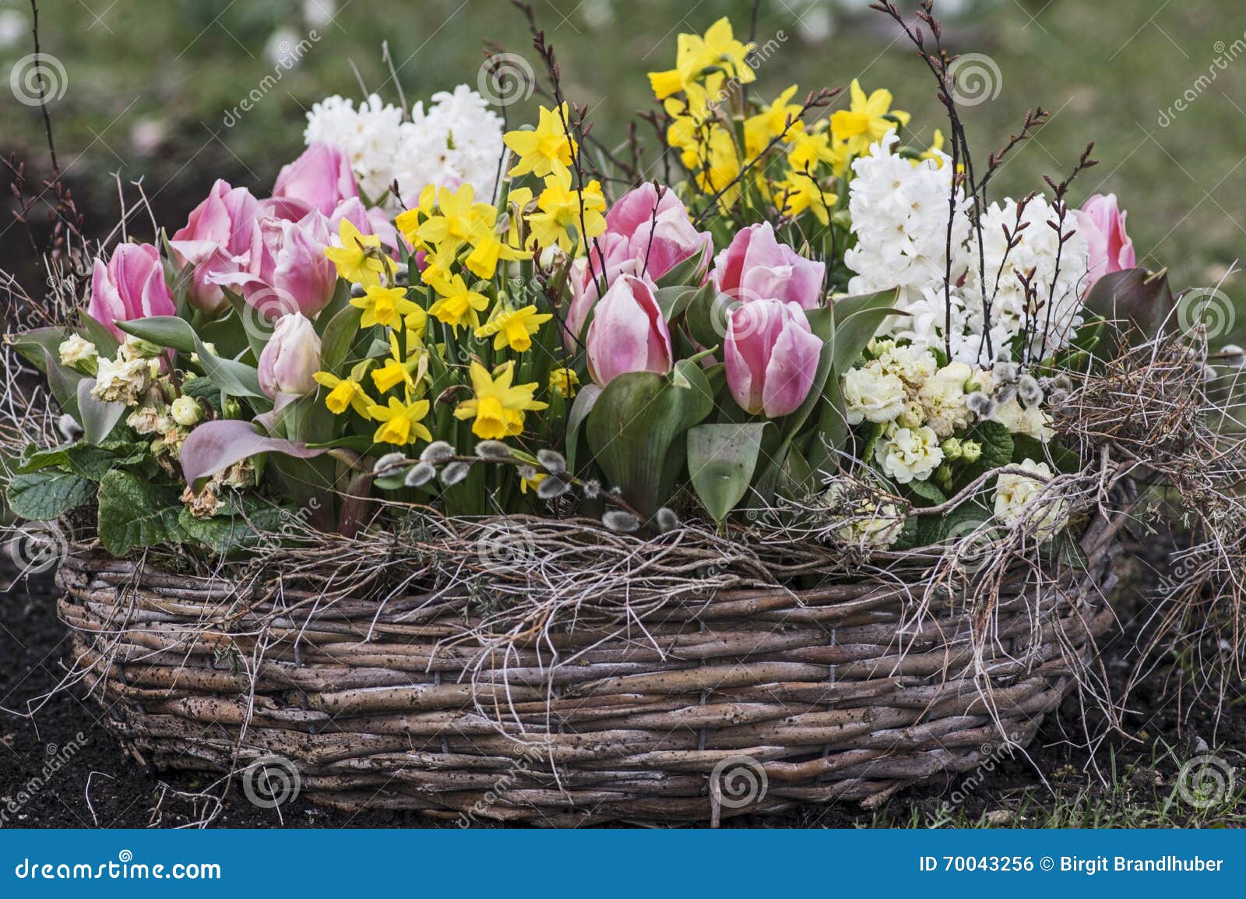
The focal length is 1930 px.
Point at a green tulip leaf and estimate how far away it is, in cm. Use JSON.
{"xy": [647, 430], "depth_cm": 90.2}
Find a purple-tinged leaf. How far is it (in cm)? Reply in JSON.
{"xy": [232, 448], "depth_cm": 90.9}
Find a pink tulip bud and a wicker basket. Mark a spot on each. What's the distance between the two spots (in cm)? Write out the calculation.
Pink tulip bud: at (216, 242), depth ~ 98.3 cm
Wicker basket: at (582, 708), depth ~ 90.7 cm
Gap in the image plane ~ 29.5 cm
Depth gap = 98.3 - 90.7 = 7.6 cm
Distance = sqrt(gap in the image plane**2 + depth gap**2) = sqrt(29.5**2 + 7.6**2) = 30.5 cm
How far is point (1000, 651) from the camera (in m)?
0.96
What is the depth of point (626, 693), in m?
0.91
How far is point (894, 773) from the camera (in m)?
0.96
